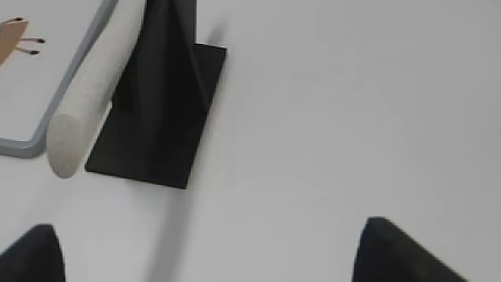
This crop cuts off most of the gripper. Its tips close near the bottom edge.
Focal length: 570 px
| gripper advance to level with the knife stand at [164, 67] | 12 inches |
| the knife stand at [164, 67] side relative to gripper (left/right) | left |
